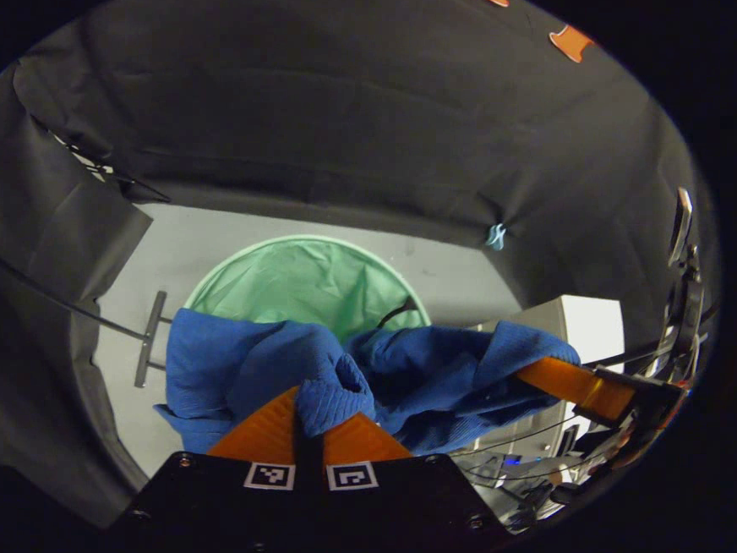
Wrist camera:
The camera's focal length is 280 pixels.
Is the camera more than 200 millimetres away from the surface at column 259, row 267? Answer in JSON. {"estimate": true}
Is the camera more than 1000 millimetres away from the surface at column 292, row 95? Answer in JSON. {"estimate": false}
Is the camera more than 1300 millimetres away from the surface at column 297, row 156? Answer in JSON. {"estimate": false}
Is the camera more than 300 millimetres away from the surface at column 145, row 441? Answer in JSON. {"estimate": true}
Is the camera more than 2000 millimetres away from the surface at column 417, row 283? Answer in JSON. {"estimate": false}
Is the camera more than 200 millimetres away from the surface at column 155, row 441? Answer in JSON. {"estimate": true}
